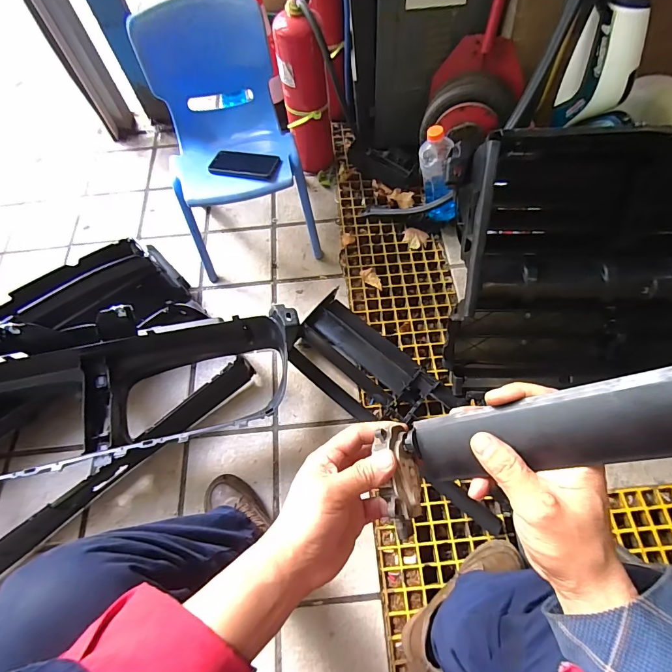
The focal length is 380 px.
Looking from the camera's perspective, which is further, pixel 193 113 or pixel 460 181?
pixel 193 113

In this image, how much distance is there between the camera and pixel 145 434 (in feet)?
2.75

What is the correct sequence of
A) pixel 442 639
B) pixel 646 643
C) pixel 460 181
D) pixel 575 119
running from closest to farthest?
pixel 646 643
pixel 442 639
pixel 460 181
pixel 575 119

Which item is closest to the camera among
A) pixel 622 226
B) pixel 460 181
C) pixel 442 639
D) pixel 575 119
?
pixel 442 639

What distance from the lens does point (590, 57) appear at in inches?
35.28

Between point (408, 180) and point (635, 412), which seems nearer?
point (635, 412)

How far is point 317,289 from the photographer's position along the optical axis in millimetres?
1104

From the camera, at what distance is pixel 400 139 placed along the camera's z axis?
1273 mm

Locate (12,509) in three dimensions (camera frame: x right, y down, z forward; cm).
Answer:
(-73.9, 39.8, 88.4)

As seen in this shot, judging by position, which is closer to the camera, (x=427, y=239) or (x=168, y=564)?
(x=168, y=564)

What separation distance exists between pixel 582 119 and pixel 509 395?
103.5 centimetres

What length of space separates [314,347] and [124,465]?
51.0 cm

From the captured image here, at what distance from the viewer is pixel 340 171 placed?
1305mm

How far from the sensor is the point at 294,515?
31.4 centimetres

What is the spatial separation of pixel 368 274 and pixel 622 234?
606 millimetres

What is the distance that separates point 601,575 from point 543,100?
3.995ft

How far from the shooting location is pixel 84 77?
1.29m

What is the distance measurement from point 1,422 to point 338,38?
1.40 metres

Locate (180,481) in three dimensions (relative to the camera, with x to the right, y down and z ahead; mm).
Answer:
(-360, 339, 891)

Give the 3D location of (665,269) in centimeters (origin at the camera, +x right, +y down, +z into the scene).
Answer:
(69.8, -14.0, 79.9)

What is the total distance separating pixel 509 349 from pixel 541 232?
1.043ft

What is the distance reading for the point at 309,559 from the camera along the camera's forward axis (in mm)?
297

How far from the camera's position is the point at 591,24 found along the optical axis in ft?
2.85
